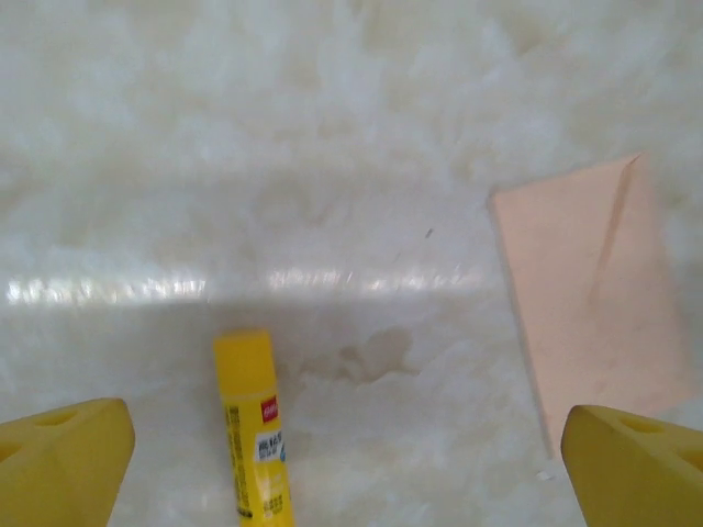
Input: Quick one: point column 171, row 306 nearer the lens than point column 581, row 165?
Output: yep
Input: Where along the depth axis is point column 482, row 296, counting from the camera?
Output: 24.0 centimeters
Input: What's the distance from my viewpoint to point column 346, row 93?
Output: 21.8 centimeters
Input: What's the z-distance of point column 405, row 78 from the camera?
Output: 22.5 centimeters
